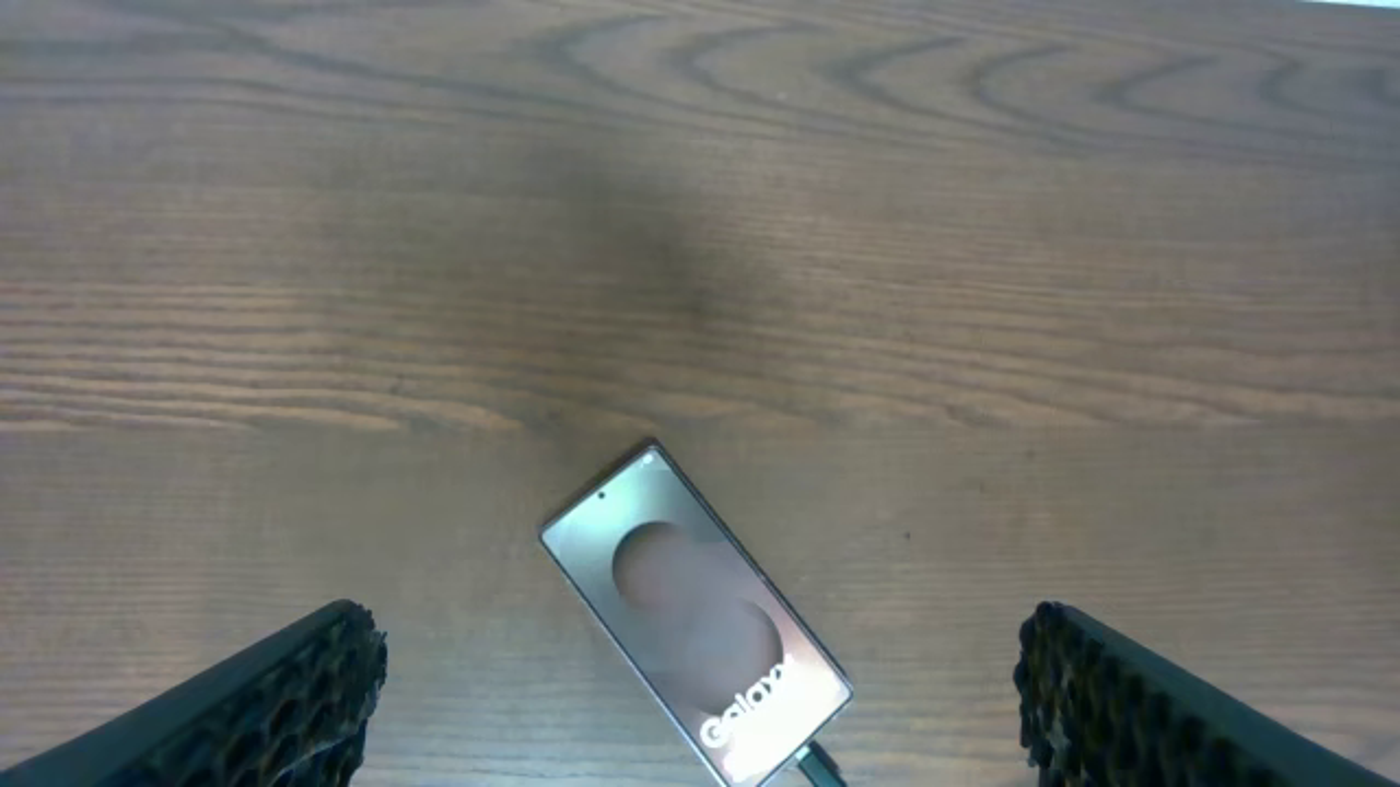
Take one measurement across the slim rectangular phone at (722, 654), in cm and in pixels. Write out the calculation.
Real size: about 16.3 cm
Endpoints: (589, 489), (799, 749)
Size in the image = sqrt((799 - 589)^2 + (749 - 489)^2) = 334 px
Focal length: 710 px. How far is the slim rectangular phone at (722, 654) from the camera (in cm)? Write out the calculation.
Distance from the camera = focal length * real size / size in the image = 710 * 16.3 / 334 = 34.6 cm
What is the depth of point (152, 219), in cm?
38.7
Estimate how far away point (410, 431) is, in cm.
37.0
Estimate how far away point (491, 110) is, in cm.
43.6
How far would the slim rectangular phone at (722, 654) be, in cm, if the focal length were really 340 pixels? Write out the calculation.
Distance from the camera = focal length * real size / size in the image = 340 * 16.3 / 334 = 16.6 cm
